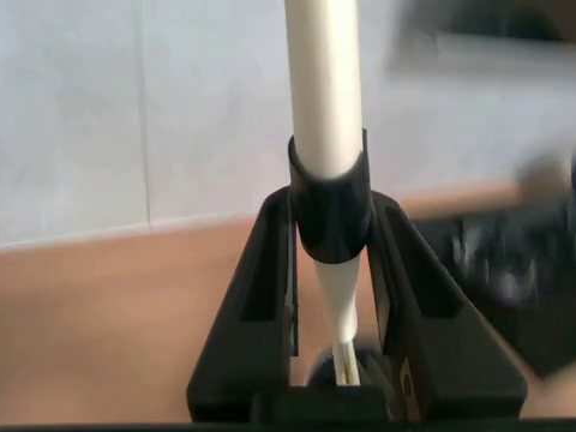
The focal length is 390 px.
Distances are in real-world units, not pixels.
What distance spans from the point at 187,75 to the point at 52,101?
0.197 m

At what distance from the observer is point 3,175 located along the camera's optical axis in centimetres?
60.5

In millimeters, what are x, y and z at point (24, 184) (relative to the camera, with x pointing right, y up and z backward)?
(-415, 50, -624)

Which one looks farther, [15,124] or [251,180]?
[251,180]

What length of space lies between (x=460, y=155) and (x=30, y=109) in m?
0.854

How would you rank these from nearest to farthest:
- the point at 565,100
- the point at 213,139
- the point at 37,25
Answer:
the point at 37,25 < the point at 213,139 < the point at 565,100

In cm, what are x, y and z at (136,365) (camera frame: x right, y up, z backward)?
(-20.5, -20.2, -52.9)

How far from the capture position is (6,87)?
20.99 inches

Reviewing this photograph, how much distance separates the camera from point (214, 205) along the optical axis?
80.9cm

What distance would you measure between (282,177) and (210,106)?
231 mm

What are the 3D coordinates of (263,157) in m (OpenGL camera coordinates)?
(-0.047, 0.117, -0.785)

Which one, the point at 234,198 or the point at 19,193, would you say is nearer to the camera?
the point at 19,193

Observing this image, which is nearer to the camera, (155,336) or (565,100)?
(155,336)

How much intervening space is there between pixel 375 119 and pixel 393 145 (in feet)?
0.290

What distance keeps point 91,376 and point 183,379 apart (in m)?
0.114

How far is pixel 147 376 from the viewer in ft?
1.710

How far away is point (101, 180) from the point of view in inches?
26.50

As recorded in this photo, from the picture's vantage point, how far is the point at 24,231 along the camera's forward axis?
65.5cm

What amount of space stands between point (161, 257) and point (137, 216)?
0.350ft

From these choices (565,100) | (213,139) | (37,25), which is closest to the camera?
(37,25)

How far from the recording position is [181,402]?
1.652ft

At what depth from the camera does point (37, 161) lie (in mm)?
612

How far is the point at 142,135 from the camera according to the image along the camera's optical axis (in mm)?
654
